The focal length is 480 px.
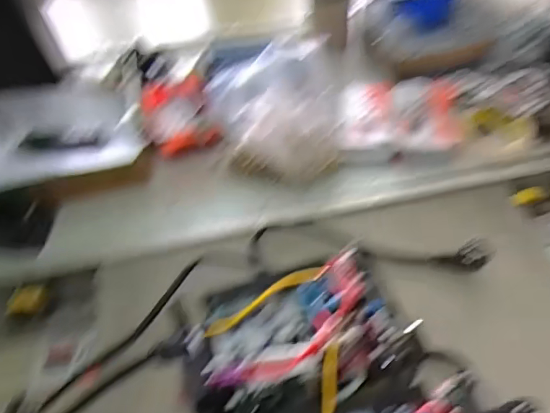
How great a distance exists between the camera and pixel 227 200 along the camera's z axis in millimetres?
711

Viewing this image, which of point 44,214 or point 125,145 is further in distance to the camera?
point 125,145

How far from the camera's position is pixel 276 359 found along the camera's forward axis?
42.3 cm

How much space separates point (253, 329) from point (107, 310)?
0.276 metres

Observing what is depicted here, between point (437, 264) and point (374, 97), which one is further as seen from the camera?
point (374, 97)

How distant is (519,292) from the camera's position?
1.903 ft

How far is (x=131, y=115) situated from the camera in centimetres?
80.4

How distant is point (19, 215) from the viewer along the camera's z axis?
644mm

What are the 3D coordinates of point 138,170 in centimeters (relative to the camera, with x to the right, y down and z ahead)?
(-20.6, -5.5, 73.1)

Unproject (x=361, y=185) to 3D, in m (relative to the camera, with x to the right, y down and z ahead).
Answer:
(0.126, -0.031, 0.699)

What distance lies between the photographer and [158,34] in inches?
63.04

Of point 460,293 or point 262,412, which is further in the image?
point 460,293

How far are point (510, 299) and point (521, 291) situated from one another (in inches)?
0.65

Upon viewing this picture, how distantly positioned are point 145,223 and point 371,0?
0.618m

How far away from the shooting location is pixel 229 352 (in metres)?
0.434

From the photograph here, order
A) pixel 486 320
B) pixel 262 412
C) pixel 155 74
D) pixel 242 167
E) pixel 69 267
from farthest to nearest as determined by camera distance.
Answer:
1. pixel 155 74
2. pixel 242 167
3. pixel 69 267
4. pixel 486 320
5. pixel 262 412

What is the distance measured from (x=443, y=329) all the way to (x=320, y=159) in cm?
29.0

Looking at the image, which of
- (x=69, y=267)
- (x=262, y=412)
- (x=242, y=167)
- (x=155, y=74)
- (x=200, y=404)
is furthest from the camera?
(x=155, y=74)

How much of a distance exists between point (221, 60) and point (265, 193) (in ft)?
0.940

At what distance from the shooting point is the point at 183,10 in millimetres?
1596

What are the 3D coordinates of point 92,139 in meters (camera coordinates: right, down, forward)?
(-0.287, -0.105, 0.760)

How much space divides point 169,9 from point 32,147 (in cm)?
101.6

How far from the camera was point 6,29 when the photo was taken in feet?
2.429
